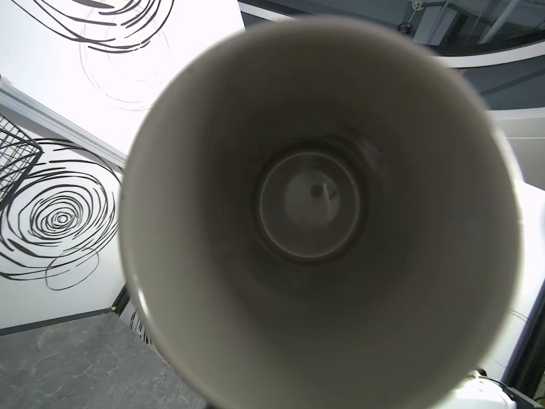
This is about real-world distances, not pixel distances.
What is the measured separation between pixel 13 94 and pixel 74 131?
0.308 ft

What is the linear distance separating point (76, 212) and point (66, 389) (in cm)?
33.9

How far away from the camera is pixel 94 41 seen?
1.352ft

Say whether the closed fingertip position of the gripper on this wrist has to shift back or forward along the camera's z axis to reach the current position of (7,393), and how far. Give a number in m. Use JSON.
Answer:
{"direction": "forward", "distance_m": 0.276}

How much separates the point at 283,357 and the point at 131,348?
74.7 centimetres

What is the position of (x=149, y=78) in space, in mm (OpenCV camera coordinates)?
(-289, -276, 531)

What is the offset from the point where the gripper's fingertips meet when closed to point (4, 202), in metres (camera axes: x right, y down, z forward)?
(-0.489, -0.057, 0.311)

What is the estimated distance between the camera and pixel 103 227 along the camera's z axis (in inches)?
23.70

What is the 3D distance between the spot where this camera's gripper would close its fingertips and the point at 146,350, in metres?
0.739

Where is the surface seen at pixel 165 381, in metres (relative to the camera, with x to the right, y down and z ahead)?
(-0.281, 0.433, 0.581)

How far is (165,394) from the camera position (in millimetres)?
546

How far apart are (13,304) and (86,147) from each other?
0.370 meters

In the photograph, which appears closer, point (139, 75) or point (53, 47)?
point (53, 47)

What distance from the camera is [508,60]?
4.841ft

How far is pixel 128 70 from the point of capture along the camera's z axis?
0.484 meters

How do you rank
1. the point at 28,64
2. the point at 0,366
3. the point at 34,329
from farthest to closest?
the point at 34,329 → the point at 0,366 → the point at 28,64

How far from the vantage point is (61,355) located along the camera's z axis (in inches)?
18.98

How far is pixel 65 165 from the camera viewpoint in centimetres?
46.3

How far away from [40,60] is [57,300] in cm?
52.4

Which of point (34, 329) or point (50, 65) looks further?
point (34, 329)

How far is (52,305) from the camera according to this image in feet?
1.833

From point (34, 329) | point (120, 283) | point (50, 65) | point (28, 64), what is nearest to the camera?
point (28, 64)

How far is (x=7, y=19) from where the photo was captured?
315 mm

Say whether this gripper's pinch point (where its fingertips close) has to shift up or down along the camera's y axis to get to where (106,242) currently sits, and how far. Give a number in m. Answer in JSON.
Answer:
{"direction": "down", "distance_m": 0.048}

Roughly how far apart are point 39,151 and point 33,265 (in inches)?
9.84

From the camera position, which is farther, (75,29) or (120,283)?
(120,283)

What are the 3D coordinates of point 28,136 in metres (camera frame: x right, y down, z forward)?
(-0.429, -0.112, 0.390)
